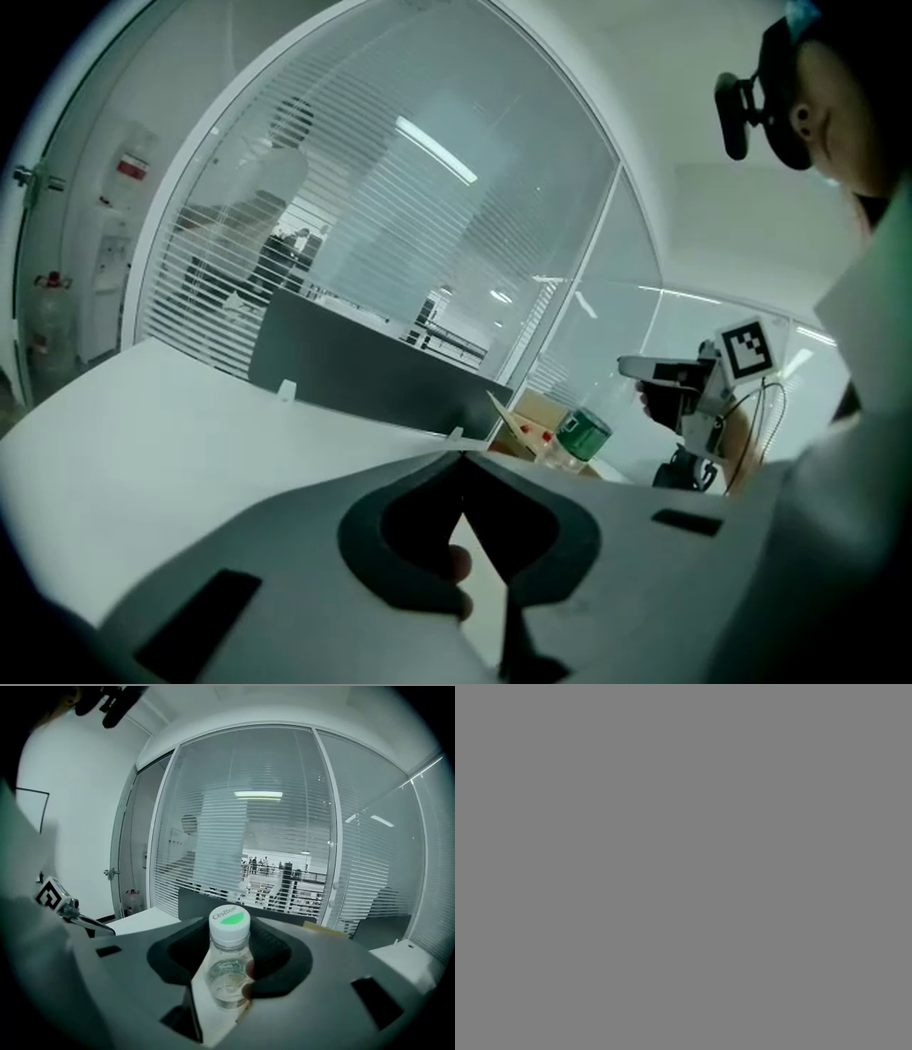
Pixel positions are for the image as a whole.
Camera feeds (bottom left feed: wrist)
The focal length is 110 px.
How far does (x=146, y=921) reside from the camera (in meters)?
0.56

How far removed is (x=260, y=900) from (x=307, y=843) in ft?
1.30

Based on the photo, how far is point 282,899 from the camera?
52.4cm

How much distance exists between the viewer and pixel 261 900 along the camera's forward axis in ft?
1.86

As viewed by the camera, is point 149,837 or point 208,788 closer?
point 208,788

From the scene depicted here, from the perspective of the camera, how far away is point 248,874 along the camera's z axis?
59.0cm

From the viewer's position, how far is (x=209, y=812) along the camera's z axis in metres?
0.64

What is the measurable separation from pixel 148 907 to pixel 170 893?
0.34m

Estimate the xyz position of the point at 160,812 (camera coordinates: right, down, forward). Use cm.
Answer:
(-58.2, -44.5, 76.6)

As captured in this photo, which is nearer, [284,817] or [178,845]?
[284,817]

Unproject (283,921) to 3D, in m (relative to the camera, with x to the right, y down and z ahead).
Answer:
(0.266, 0.276, 0.453)

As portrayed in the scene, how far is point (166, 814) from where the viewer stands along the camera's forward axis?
0.75m

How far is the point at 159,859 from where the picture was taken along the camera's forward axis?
2.625 feet

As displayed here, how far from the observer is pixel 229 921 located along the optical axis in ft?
0.27

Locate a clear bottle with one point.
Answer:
[228,966]

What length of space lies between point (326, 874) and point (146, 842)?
97.15 inches

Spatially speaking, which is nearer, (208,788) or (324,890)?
(324,890)

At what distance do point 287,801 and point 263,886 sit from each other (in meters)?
0.49
